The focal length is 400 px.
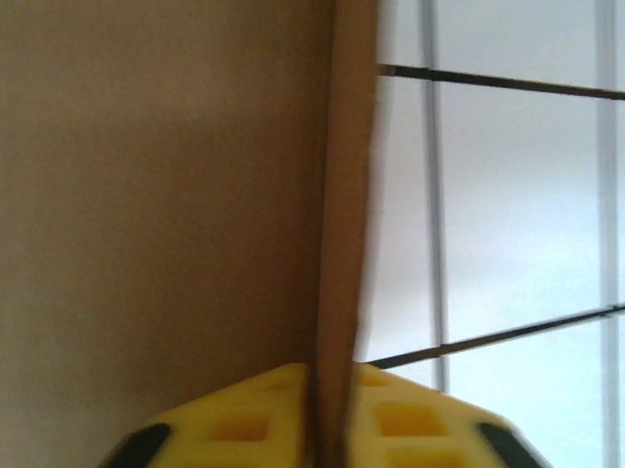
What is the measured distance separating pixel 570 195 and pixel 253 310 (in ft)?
0.480

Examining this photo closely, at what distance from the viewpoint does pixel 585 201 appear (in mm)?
176

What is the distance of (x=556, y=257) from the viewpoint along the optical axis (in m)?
0.169

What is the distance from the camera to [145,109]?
106 millimetres

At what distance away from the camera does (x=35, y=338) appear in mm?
97

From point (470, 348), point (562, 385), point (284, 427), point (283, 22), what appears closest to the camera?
point (284, 427)

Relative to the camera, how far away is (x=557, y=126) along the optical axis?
168 mm

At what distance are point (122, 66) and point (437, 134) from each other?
0.103 m

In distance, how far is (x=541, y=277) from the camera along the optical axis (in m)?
0.166

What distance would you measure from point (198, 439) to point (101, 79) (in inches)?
3.54

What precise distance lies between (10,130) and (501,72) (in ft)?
0.532

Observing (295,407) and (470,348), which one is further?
(470,348)

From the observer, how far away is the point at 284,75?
120 millimetres

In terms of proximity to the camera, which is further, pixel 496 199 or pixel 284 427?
pixel 496 199

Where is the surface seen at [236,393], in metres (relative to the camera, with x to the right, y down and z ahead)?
(-0.014, 0.030, 0.075)

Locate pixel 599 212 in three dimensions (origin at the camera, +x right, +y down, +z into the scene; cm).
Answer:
(13.1, -1.0, 18.0)

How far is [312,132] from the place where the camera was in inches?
4.89

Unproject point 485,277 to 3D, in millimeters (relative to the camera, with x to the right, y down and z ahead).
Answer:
(67, 17, 154)

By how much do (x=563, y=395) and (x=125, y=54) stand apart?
211 millimetres

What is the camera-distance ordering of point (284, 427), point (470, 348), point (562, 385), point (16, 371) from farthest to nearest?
1. point (562, 385)
2. point (470, 348)
3. point (16, 371)
4. point (284, 427)

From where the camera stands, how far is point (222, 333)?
0.115 metres

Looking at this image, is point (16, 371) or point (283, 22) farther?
point (283, 22)

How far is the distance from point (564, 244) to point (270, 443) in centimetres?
16.4
